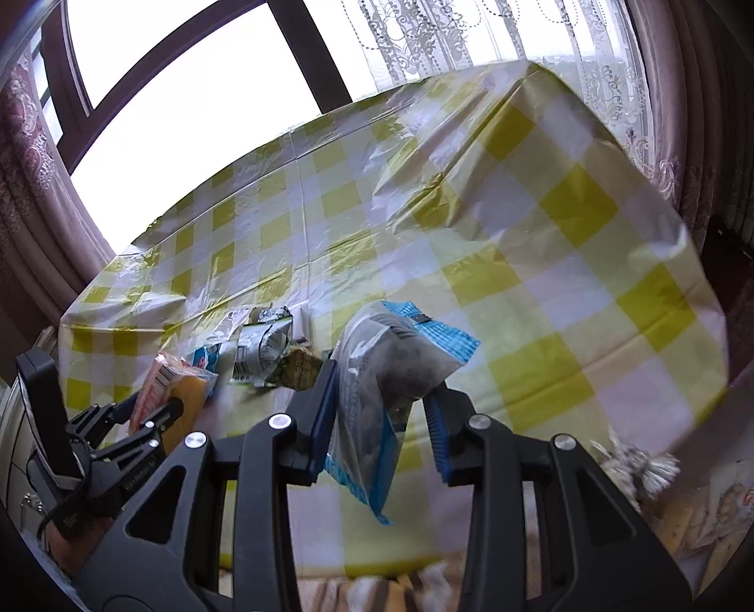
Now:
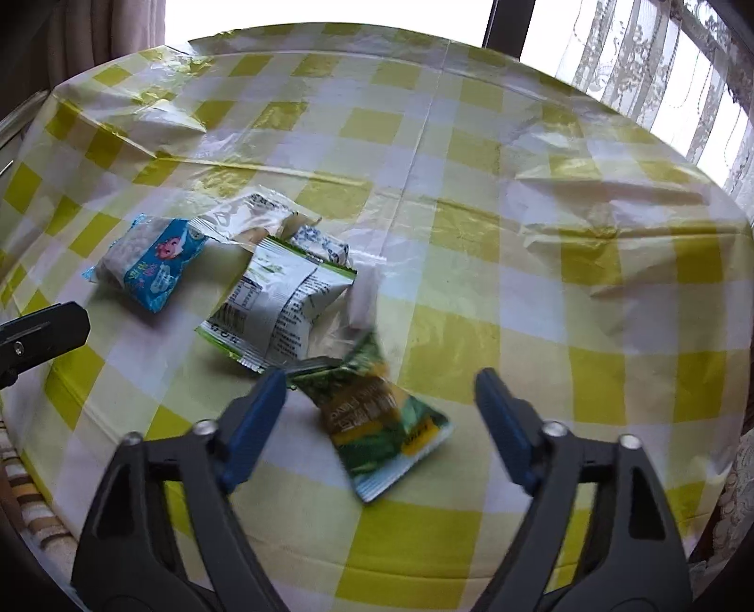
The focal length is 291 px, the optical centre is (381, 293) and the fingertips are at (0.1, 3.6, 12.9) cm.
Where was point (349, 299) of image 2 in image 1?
[292, 328]
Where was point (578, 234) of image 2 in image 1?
[420, 197]
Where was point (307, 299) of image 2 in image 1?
[269, 338]
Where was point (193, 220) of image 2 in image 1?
[205, 343]
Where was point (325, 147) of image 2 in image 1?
[257, 263]
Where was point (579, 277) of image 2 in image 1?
[436, 222]
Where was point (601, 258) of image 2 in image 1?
[441, 199]
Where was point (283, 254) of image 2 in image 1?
[253, 328]
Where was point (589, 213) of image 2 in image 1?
[421, 177]
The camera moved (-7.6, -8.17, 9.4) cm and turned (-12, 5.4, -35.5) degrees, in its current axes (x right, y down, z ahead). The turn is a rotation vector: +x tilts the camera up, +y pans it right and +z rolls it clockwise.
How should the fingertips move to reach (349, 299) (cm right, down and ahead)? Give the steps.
In image 1: (292, 328)
Lens distortion: small
Without the rotation = (292, 328) rotated by (12, -5.4, 35.5) degrees = (276, 201)
Parallax in y = 201 - 299 = -98 px
Pixels from centre = 201 - 293 = -92 px
Depth = (focal length * move down - pixels from centre * move ahead) / parallax = (291 * (-8.17) - (-92) * 9.4) / (-98) = (-2377.47 - (-864.8)) / (-98) = -1512.67 / (-98) = 15.4 cm
Right of the camera = (x - centre x) * depth / focal length = (349 - 381) * 15.4 / 291 = -1.7 cm
Down from the camera = (y - centre y) * depth / focal length = (299 - 293) * 15.4 / 291 = 0.3 cm
From the fingertips = (right, down, depth) - fingertips = (-1.7, 0.3, 15.4) - (0.1, 3.6, 12.9) = (-1.8, -3.3, 2.5) cm
Between the fingers? no
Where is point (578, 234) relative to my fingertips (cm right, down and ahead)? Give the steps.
In image 1: (420, 197)
Lens distortion: too large to triangulate
Estimated depth ~ 20.6 cm
Right of the camera ~ 17.0 cm
Down from the camera ~ -5.1 cm
From the fingertips = (right, down, depth) - fingertips = (17.0, -5.1, 20.6) - (0.1, 3.6, 12.9) = (16.9, -8.7, 7.7) cm
Between the fingers? no
